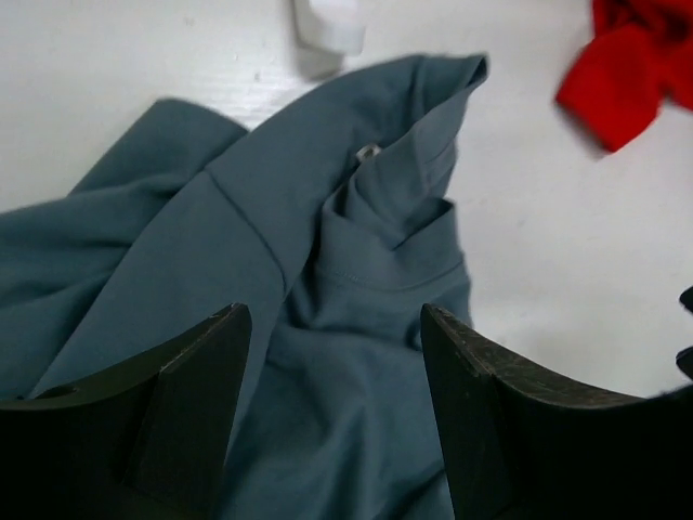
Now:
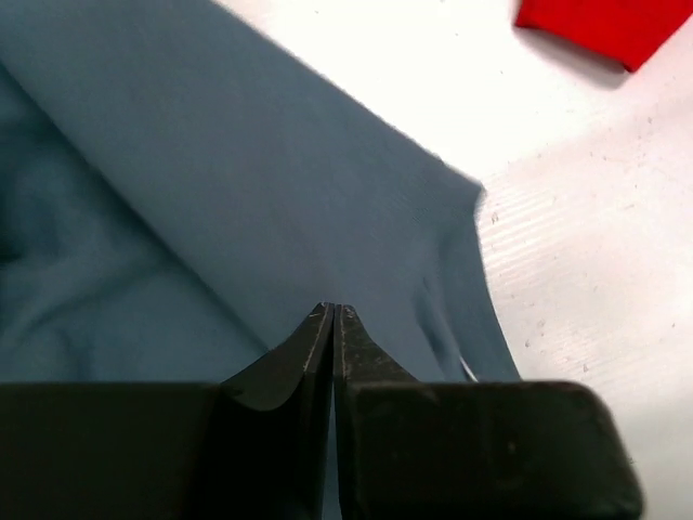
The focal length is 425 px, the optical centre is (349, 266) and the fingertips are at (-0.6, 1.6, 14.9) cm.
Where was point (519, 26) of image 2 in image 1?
[556, 100]
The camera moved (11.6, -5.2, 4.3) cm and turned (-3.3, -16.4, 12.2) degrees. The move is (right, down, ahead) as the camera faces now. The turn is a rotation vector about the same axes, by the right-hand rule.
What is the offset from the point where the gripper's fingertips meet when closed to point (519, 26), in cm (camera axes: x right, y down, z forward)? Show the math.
In image 1: (556, 100)
Lens distortion: small
With the camera's turn undone = (556, 100) rotated by (3.3, 16.4, -12.2) degrees = (689, -31)
Shift in x = 689 - 519 = 170 px
Pixels from centre = 689 - 349 = 340 px
Depth = (focal length · move right - pixels from centre · move ahead) / shift = (425 · 11.6 - 340 · 4.3) / 170 = (4930 - 1462) / 170 = 3468 / 170 = 20.4 cm
Right of the camera ≈ 8.3 cm
Down from the camera ≈ -11.6 cm
Offset = (right, down, depth) - fingertips = (8.3, -11.6, 20.4) - (-0.6, 1.6, 14.9) = (8.9, -13.2, 5.5) cm
If I closed now, would that point be between the fingertips? no
